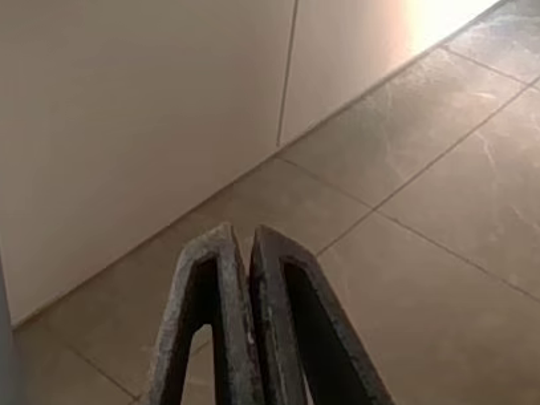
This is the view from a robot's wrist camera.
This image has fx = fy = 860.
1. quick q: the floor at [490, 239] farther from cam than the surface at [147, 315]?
Yes.
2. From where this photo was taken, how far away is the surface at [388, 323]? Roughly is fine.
Approximately 1.3 m.
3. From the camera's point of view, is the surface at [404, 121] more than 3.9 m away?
No.
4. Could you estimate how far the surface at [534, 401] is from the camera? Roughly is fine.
Approximately 1.2 m.
